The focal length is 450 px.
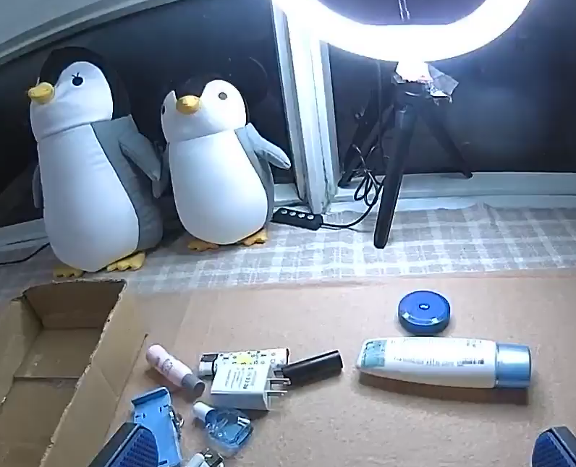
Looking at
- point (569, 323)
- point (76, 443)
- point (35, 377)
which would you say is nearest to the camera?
point (76, 443)

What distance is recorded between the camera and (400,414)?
0.317 metres

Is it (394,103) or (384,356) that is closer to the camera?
(384,356)

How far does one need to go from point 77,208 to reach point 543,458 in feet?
1.825

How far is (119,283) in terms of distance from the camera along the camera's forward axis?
1.401 ft

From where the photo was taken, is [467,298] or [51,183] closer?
[467,298]

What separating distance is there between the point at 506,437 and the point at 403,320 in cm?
14.8

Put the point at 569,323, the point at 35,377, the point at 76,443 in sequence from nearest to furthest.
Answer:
the point at 76,443, the point at 569,323, the point at 35,377

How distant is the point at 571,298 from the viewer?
15.34 inches

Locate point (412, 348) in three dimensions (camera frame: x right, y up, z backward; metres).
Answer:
(0.101, -0.093, -0.343)

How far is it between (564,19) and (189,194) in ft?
1.766

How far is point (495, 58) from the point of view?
516 millimetres

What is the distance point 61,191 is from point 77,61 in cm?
16.5

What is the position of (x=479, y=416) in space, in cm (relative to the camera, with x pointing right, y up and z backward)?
(14.6, -13.9, -30.0)

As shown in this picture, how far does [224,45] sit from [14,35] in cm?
30.2

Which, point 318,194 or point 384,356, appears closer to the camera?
point 384,356

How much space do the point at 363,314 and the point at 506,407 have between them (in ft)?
0.543

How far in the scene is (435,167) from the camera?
614mm

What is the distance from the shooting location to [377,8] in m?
0.487

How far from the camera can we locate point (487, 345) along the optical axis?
1.059 feet

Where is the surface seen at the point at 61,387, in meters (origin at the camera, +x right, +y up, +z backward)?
(-0.235, -0.145, -0.394)

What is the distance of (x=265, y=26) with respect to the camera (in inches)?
20.96

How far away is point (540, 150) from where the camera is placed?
22.49 inches
